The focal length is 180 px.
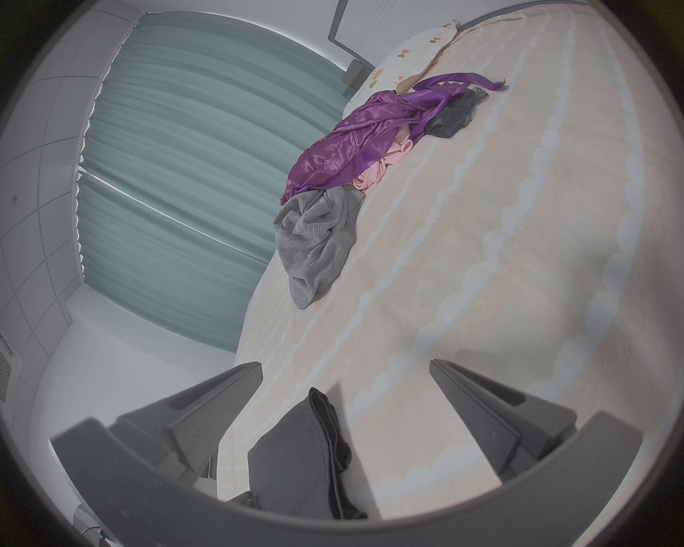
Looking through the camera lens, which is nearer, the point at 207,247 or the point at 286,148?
the point at 286,148

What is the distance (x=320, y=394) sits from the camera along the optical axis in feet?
0.553

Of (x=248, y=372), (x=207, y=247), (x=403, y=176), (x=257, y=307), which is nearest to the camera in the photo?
(x=248, y=372)

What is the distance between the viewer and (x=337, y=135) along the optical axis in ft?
1.005

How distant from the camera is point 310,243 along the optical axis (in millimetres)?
277

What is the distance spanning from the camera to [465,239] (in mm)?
126

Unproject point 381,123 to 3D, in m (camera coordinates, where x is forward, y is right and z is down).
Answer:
(0.248, 0.065, -0.247)

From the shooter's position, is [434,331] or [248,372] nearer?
[248,372]

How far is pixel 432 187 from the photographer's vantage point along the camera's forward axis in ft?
0.583

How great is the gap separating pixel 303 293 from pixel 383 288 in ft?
0.539

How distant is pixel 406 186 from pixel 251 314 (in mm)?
1086

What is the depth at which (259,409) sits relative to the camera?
34.1 centimetres

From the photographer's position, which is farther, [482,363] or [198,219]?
[198,219]

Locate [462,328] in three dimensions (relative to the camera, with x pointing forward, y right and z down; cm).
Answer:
(10.4, 7.8, 3.6)

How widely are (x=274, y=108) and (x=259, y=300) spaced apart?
1317 millimetres

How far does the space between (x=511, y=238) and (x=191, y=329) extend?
2.829 metres

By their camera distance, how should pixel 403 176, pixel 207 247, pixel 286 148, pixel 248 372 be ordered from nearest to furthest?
1. pixel 248 372
2. pixel 403 176
3. pixel 286 148
4. pixel 207 247

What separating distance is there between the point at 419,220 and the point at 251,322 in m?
0.982

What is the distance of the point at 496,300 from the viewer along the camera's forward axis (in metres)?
0.092

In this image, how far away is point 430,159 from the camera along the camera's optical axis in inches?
7.83

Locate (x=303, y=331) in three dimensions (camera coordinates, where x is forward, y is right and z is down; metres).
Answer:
(0.304, -0.064, 0.097)

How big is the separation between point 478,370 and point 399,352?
6.3cm

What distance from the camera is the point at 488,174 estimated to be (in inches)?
4.78
